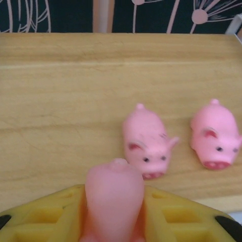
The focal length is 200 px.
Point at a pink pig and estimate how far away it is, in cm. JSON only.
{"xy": [114, 196], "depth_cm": 7.7}
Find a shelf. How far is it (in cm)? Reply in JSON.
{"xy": [49, 100], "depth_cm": 16.9}
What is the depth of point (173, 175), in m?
0.140
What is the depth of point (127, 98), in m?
0.177
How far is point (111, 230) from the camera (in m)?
0.076
